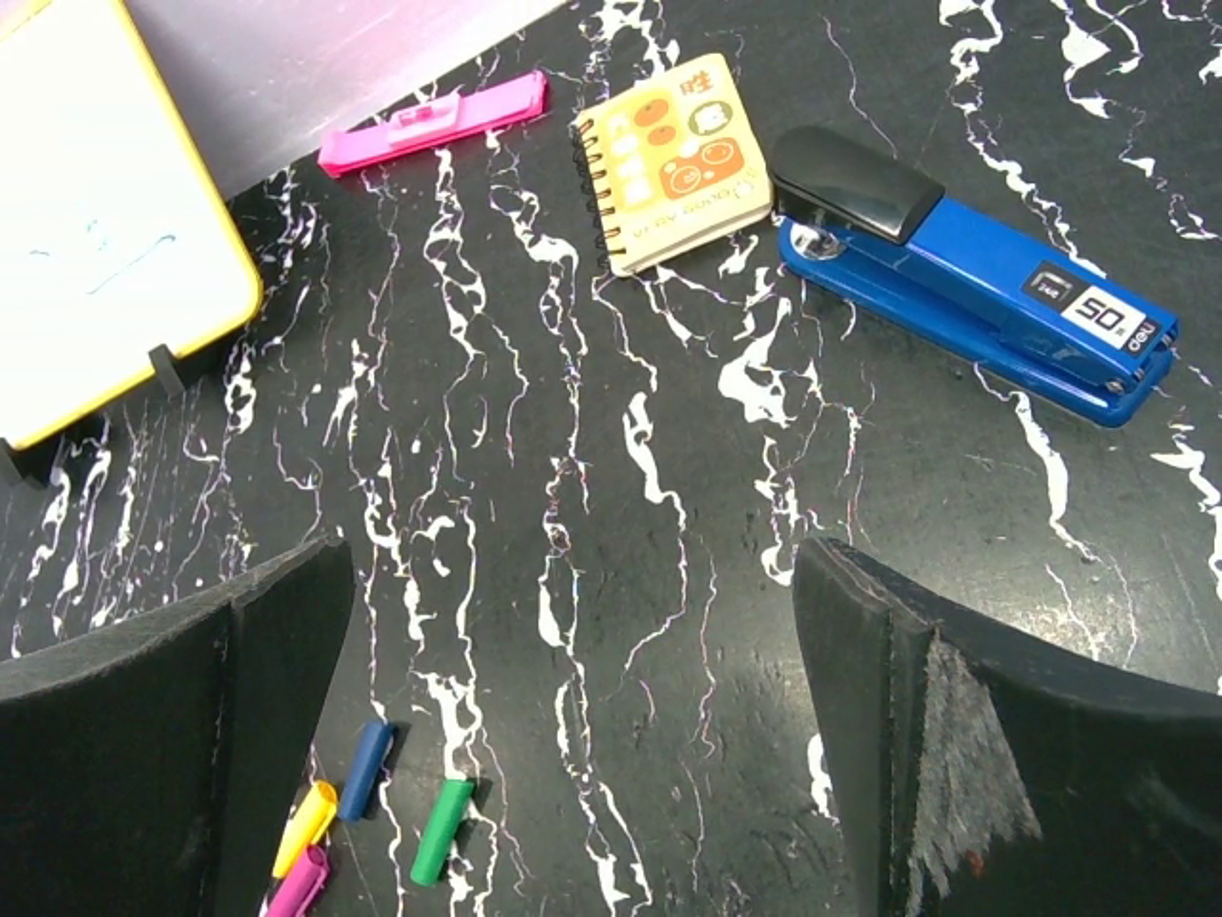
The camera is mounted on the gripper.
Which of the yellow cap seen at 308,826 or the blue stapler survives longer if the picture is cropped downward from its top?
the yellow cap
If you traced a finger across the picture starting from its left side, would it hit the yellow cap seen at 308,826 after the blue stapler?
no
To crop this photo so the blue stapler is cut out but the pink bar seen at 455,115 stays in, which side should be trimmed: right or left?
right
